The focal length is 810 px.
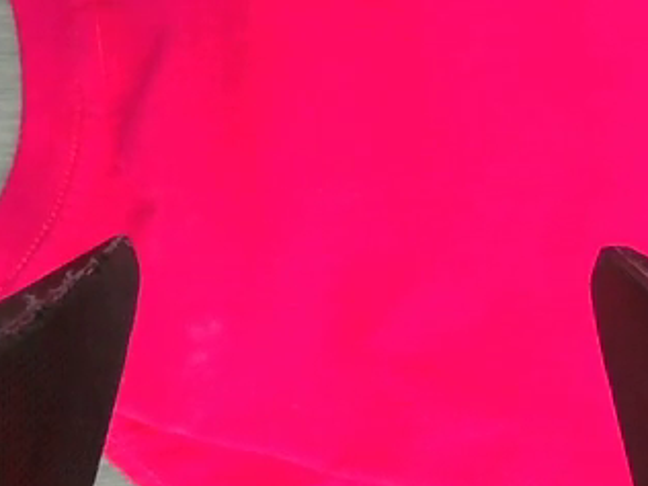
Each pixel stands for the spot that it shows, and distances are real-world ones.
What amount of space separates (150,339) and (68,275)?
15.5 cm

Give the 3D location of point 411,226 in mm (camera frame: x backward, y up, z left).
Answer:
(-273, 6, -30)

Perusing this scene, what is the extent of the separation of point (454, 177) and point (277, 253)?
6.4cm

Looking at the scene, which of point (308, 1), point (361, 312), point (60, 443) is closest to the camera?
point (60, 443)

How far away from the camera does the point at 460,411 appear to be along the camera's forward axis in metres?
0.30

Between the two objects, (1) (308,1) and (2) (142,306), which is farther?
(2) (142,306)

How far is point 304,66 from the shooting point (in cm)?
25.0

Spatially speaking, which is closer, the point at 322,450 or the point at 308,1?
the point at 308,1

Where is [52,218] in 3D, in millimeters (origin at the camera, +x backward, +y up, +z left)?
(-260, 8, 85)

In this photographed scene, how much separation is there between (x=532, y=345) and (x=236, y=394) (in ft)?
0.35

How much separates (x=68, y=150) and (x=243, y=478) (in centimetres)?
13.4

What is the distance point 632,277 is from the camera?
125 mm

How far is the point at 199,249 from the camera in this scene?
0.27 metres

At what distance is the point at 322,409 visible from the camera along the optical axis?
0.30 meters

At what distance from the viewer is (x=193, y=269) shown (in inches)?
10.69

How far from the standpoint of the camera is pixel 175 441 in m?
0.29

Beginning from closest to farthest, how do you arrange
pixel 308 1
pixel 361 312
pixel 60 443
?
pixel 60 443 < pixel 308 1 < pixel 361 312

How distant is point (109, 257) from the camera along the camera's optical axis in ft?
0.46

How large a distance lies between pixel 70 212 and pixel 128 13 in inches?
2.57

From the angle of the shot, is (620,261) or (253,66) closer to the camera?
(620,261)

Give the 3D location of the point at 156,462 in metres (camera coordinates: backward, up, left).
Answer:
(-0.297, -0.076, 0.058)

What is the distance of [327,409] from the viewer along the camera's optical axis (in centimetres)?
29.7

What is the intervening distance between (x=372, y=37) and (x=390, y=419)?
0.14 meters
